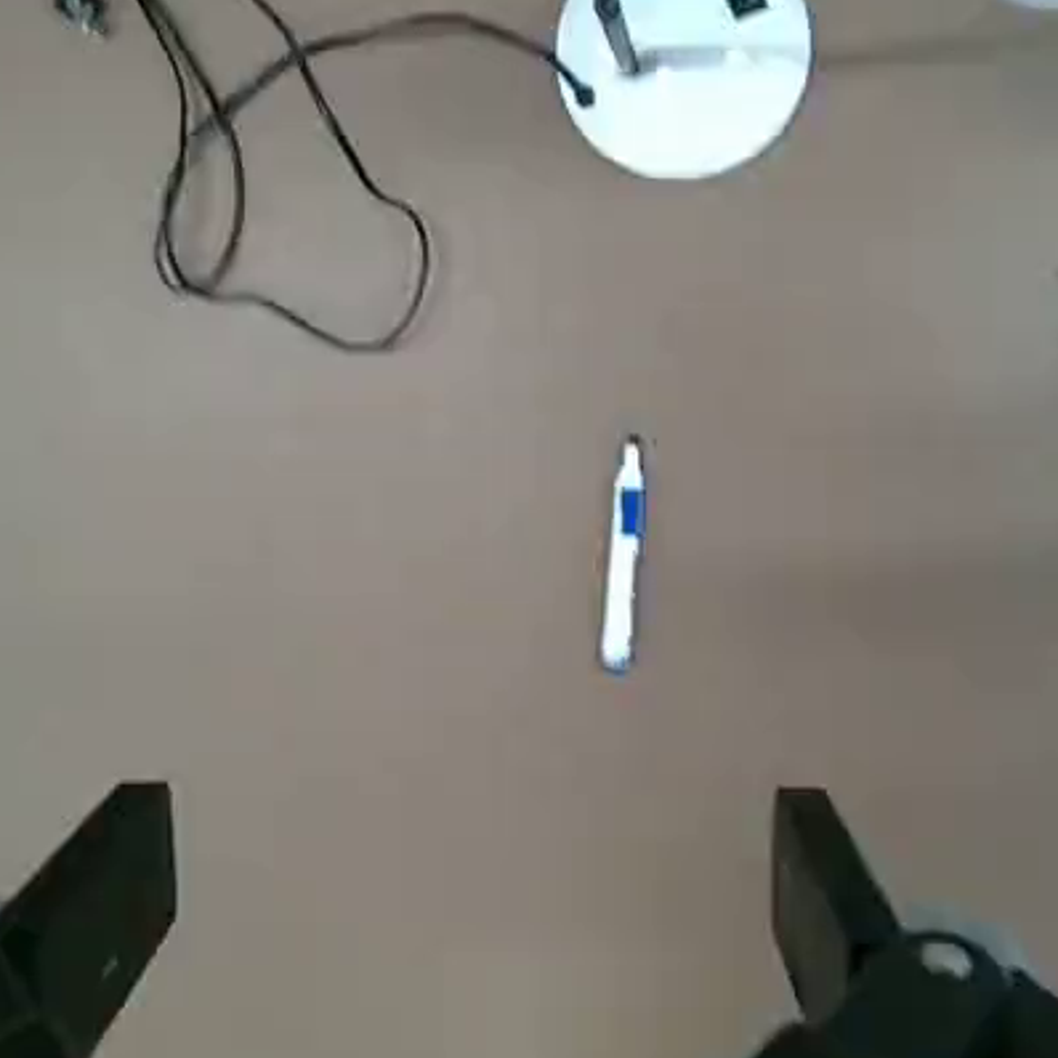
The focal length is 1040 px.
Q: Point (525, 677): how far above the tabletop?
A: Its height is 0.0 centimetres.
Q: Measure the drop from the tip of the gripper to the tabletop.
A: I'd estimate 44.8 centimetres.
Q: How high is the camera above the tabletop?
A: It's 59.9 centimetres up.
